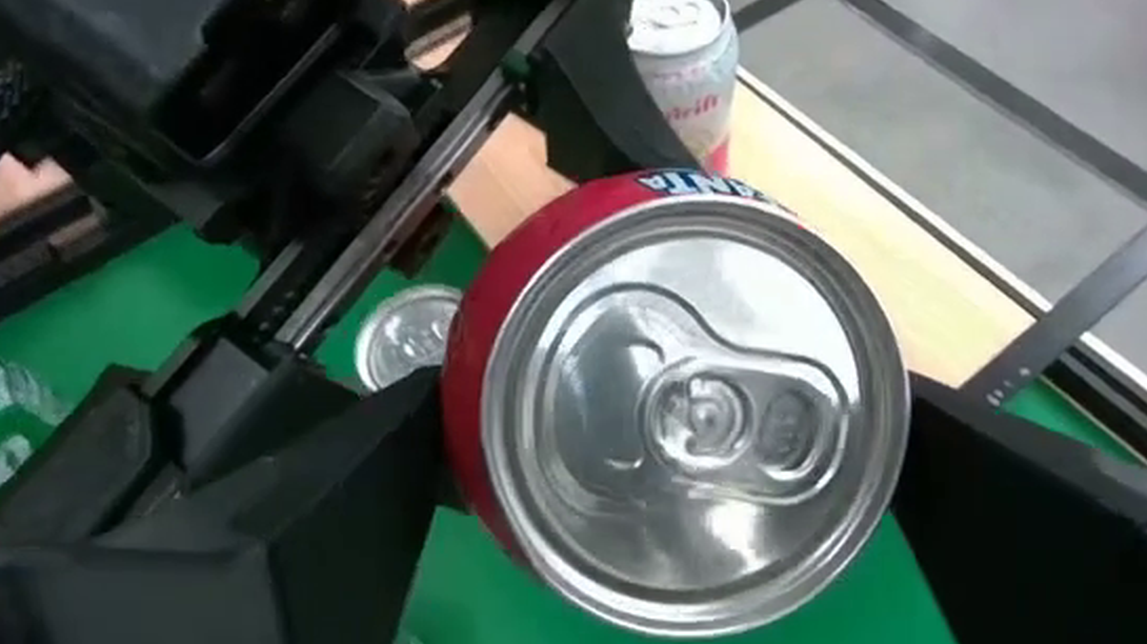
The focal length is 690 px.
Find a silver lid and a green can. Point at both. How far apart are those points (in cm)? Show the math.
Silver lid: pixel (693, 411), depth ≈ 8.2 cm
Green can: pixel (3, 411), depth ≈ 29.9 cm
Difference across the image ≈ 28.1 cm
Depth difference = 29.9 - 8.2 = 21.7 cm
Total distance = √(difference across the image² + depth difference²) = √(28.1² + 21.7²) = 35.5 cm
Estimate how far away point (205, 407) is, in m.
0.12
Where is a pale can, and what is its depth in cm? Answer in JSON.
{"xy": [680, 36], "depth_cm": 29.8}
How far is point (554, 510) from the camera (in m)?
0.08
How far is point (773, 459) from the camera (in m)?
0.08
